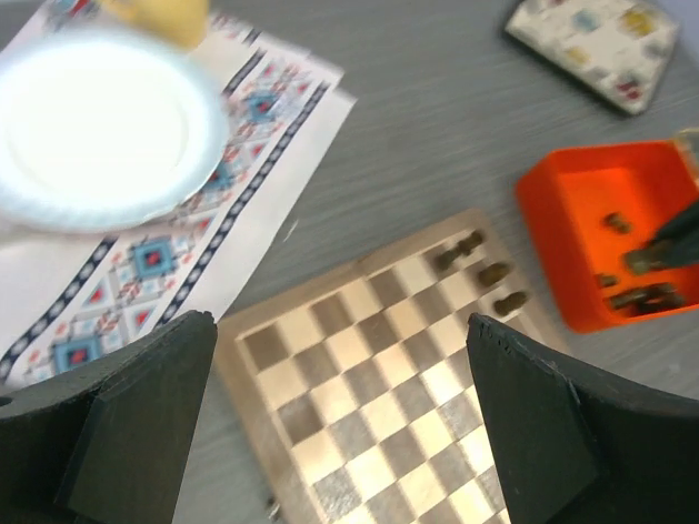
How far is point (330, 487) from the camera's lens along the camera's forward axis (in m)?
0.320

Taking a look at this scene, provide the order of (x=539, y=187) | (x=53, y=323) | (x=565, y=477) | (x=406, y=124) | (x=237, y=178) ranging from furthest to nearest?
1. (x=406, y=124)
2. (x=539, y=187)
3. (x=237, y=178)
4. (x=53, y=323)
5. (x=565, y=477)

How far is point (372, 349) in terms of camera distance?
14.27 inches

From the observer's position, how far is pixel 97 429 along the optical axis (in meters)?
0.078

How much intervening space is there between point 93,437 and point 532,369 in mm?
89

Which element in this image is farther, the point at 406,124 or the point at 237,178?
the point at 406,124

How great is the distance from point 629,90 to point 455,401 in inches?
18.93

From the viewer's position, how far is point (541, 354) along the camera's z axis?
0.333 ft

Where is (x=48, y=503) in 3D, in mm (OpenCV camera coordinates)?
(-47, 38, 68)

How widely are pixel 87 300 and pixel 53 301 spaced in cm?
2.4

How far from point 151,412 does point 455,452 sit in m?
0.304

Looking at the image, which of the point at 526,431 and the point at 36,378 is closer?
the point at 526,431

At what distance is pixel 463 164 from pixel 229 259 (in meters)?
0.273

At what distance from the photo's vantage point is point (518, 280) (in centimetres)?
41.7

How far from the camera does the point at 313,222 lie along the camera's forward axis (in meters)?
0.420

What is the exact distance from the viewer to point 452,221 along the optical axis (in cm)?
42.4

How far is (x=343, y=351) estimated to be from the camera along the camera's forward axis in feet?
1.172

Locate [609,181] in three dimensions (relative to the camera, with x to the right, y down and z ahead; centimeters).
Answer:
(31.1, -9.6, 51.8)

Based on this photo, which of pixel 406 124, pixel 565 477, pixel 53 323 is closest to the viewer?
pixel 565 477

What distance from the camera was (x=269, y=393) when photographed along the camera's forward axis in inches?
13.18

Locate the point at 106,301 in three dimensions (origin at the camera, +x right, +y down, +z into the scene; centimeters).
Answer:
(-19.7, 3.2, 35.1)

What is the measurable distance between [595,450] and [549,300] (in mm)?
405
